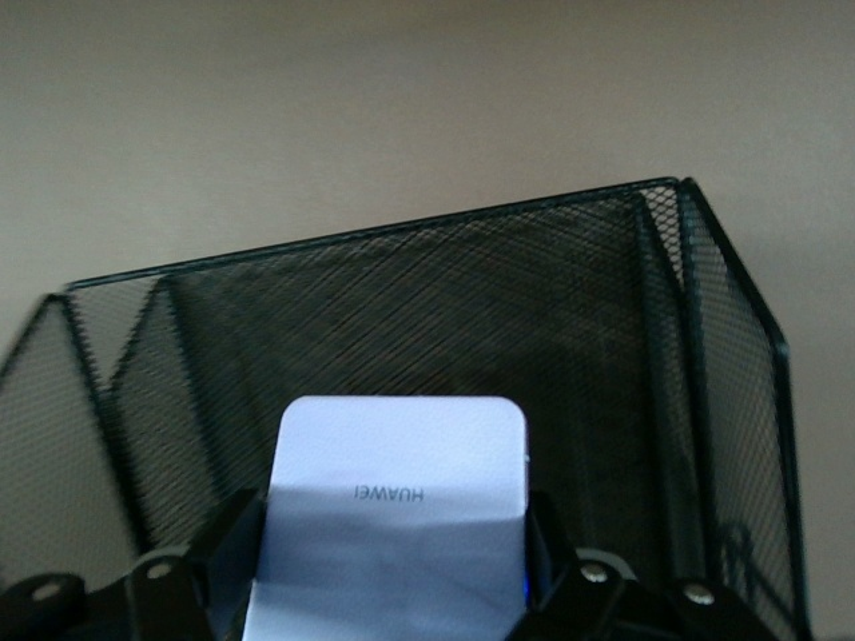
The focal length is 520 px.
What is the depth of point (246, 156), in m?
0.26
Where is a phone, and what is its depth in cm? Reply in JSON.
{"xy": [397, 482], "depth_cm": 14.2}
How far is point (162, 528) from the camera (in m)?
0.24
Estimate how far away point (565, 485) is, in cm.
27.0
